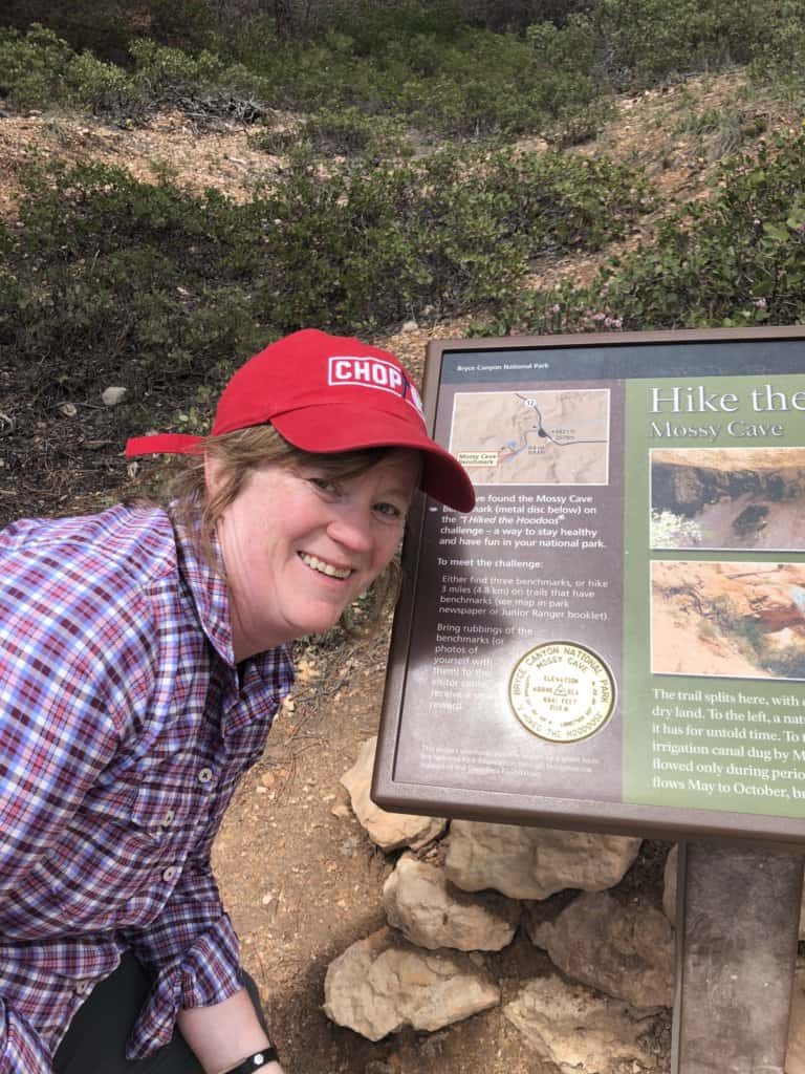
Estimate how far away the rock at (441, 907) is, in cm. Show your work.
Endpoints: (389, 875), (501, 950)
Real size ≈ 37.6 cm
Size in the image = √((501 - 389)² + (950 - 875)²) = 135 px
Focal length ≈ 800 px
Distance = focal length · real size / size in the image = 800 · 37.6 / 135 = 222.8 cm
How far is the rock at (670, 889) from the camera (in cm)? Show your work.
Endpoints: (674, 845), (671, 924)
Real size ≈ 20.8 cm
Size in the image = √((674 - 671)² + (924 - 845)²) = 79 px
Distance = focal length · real size / size in the image = 800 · 20.8 / 79 = 210.6 cm
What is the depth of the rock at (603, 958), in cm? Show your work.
Endpoints: (533, 933), (672, 993)
Real size ≈ 39.7 cm
Size in the image = √((672 - 533)² + (993 - 933)²) = 151 px
Distance = focal length · real size / size in the image = 800 · 39.7 / 151 = 210.3 cm
